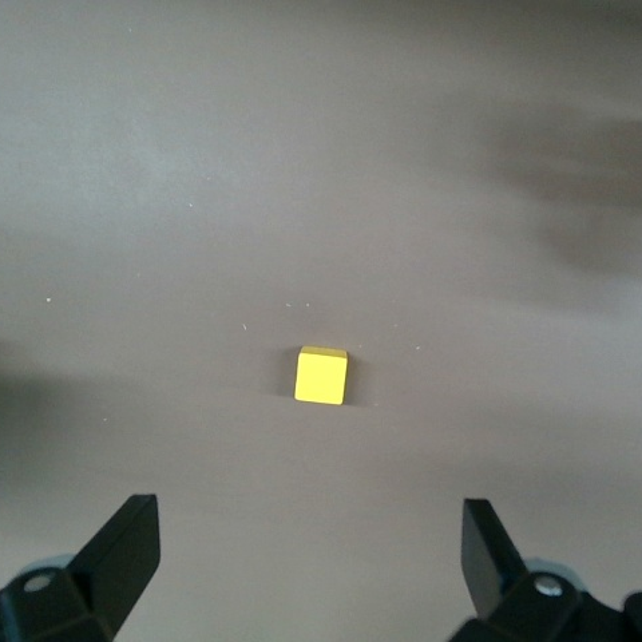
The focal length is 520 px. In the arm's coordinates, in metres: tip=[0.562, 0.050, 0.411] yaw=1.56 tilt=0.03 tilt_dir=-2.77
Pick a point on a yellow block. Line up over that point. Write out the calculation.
Yellow block: at (323, 376)
Going straight down, the gripper lands at: (341, 344)
Offset right in the image ≈ -0.017 m
Offset up in the image ≈ -0.023 m
Image right, in the arm's axes = (cos(yaw), sin(yaw)) = (cos(1.56), sin(1.56)) = (0.011, 1.000)
Image up, in the arm's axes = (-sin(yaw), cos(yaw)) = (-1.000, 0.011)
Move = offset right × image right + offset up × image up = -0.017 × (0.011, 1.000) + (-0.023) × (-1.000, 0.011) = (0.023, -0.017) m
New position = tip + move = (0.562, 0.050) + (0.023, -0.017) = (0.585, 0.033) m
Length of the move = √(0.023² + (-0.017)²) = 0.029 m
Already lined up (within 0.02 m)? 0.029 ≥ 0.02, so no
